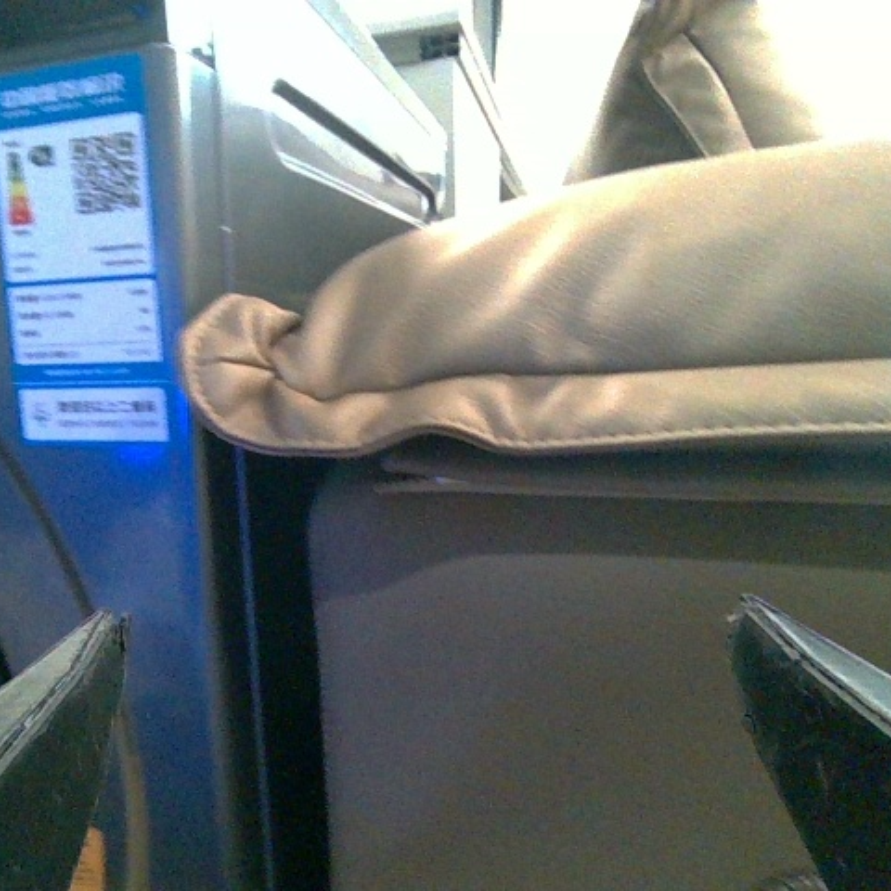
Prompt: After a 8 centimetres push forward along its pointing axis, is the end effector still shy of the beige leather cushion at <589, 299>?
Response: yes

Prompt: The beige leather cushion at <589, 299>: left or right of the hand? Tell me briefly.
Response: That's right.

